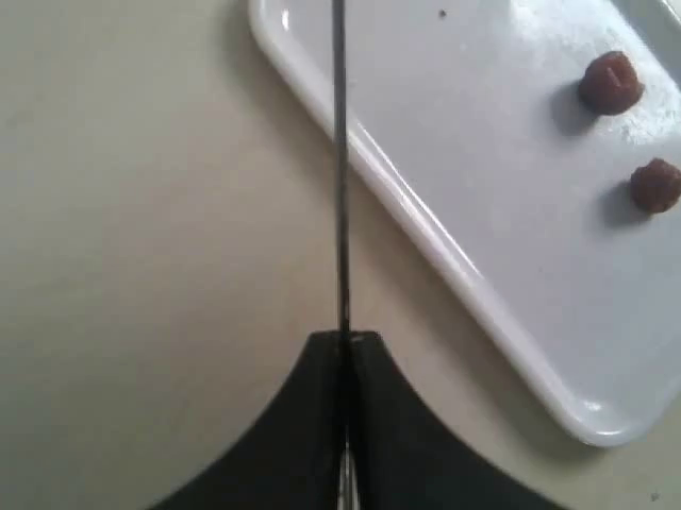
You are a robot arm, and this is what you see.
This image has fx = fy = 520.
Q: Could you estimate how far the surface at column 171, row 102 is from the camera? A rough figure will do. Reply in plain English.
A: Looks like 22 centimeters.
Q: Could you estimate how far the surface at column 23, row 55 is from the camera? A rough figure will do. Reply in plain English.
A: Looks like 21 centimeters.
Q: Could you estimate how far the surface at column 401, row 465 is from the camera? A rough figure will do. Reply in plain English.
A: Looks like 7 centimeters.
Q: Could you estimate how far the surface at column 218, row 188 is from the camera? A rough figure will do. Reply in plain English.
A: Looks like 22 centimeters.
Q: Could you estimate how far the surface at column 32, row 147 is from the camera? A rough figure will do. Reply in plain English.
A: Looks like 21 centimeters.
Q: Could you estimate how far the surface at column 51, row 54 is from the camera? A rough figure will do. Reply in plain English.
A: Looks like 21 centimeters.
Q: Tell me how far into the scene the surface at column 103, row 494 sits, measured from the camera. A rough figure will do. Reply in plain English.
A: Estimated at 19 centimeters.
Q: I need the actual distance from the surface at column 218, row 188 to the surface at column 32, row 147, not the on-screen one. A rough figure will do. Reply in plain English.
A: Estimated: 7 centimeters.
